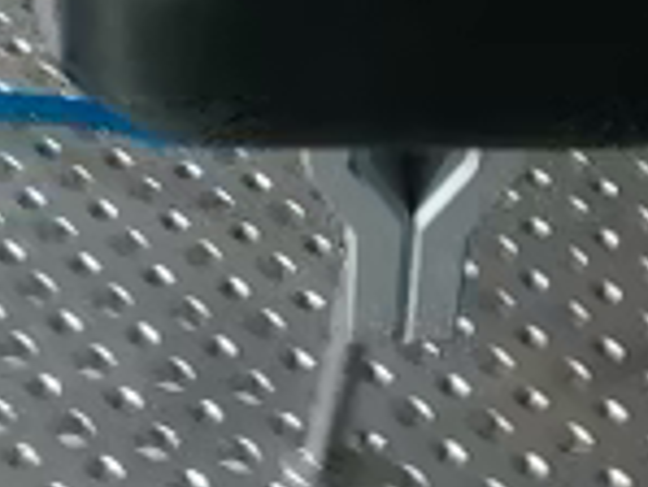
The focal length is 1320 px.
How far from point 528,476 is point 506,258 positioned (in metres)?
0.070

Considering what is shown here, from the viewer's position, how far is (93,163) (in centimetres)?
37.0

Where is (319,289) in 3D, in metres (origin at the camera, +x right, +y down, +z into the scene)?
(-0.001, 0.012, 0.350)

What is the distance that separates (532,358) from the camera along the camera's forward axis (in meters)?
0.342

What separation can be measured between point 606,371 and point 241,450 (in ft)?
0.319

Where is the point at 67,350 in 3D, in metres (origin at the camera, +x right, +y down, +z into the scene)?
(-0.064, 0.027, 0.328)

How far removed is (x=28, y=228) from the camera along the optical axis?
352mm

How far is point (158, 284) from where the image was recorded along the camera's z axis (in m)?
0.349

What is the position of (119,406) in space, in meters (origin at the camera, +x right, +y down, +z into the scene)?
(-0.050, 0.040, 0.323)

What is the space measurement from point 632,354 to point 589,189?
0.195 ft

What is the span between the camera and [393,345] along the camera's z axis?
34.0cm

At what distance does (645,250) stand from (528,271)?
0.118 ft

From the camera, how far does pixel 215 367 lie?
0.330 metres

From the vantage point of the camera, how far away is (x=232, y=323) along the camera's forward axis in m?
0.339

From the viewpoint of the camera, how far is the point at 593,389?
13.31 inches

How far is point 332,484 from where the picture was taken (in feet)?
1.023
